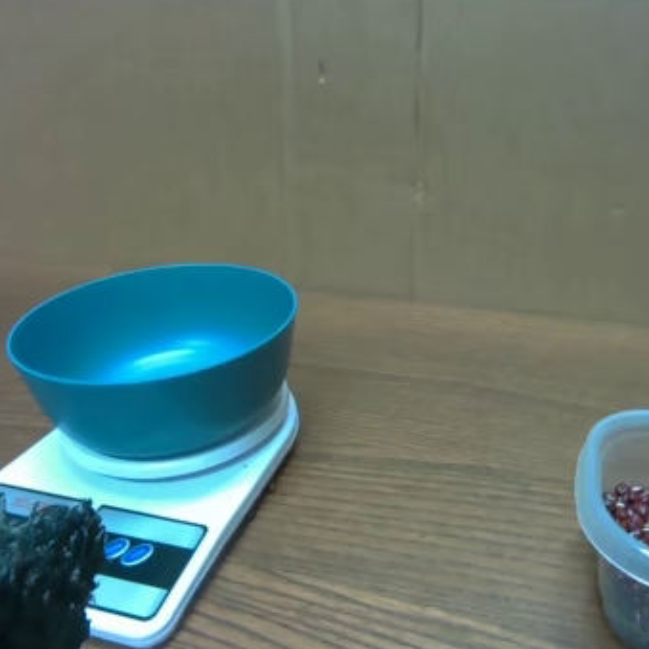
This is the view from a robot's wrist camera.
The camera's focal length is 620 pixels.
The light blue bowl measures 138 mm across.
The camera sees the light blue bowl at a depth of 447 mm.
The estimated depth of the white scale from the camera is 342 mm.
